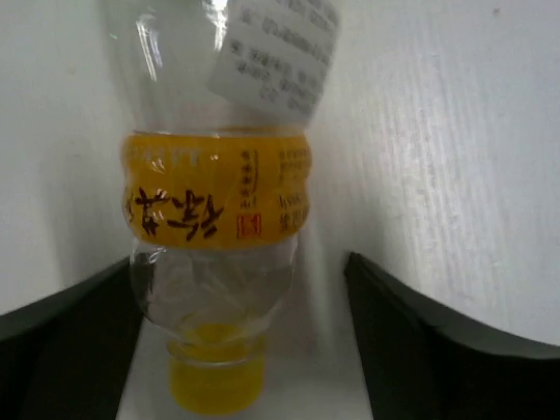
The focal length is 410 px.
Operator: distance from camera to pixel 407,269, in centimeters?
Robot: 14.6 centimeters
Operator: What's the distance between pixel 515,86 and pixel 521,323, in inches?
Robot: 3.2 inches
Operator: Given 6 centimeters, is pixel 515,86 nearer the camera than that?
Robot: No
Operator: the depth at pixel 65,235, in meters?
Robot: 0.160 meters
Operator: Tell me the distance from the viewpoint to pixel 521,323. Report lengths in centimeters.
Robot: 14.4 centimeters
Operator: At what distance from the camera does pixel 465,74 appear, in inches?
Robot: 5.5 inches
